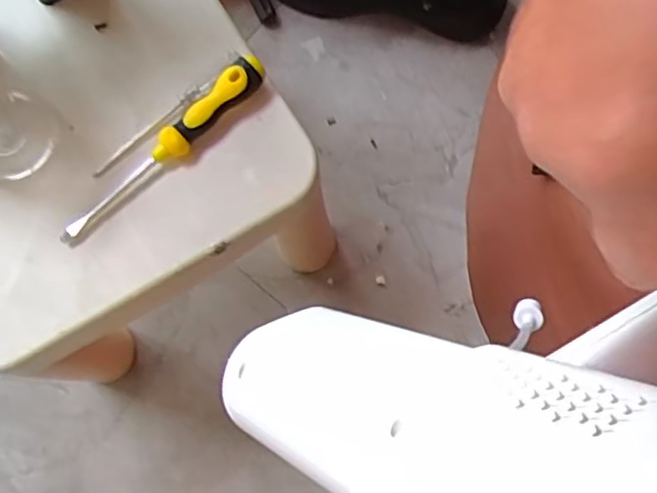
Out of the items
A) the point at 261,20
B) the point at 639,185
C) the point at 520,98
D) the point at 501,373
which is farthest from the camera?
the point at 261,20

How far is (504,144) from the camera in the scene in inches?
23.25

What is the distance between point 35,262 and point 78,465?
0.272 metres

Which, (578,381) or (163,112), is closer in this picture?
(578,381)

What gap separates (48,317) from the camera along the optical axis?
40.0 centimetres

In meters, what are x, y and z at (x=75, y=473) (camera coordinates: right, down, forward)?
(-0.226, 0.203, 0.599)

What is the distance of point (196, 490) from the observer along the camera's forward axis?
59.2cm

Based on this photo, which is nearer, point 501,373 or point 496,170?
point 501,373

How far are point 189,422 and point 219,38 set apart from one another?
13.79 inches

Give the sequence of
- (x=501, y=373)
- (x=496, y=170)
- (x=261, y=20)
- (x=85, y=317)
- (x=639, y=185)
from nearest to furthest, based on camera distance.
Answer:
(x=639, y=185)
(x=501, y=373)
(x=85, y=317)
(x=496, y=170)
(x=261, y=20)

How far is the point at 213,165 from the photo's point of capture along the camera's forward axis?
421 mm

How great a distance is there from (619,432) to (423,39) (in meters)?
0.593

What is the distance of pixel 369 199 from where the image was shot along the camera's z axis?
0.650m

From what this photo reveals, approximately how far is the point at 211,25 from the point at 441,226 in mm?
311

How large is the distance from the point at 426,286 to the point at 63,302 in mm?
349

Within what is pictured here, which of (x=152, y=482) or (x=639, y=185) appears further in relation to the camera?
(x=152, y=482)

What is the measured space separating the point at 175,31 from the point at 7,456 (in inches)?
16.14

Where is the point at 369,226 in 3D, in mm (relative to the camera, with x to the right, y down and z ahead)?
(40, -20, 648)

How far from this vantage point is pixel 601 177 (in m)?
0.139

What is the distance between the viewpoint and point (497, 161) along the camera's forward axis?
1.938ft

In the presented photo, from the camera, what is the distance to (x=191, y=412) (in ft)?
2.032

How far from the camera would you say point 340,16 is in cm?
67.7

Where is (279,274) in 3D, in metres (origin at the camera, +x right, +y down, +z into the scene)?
(-0.047, 0.027, 0.639)
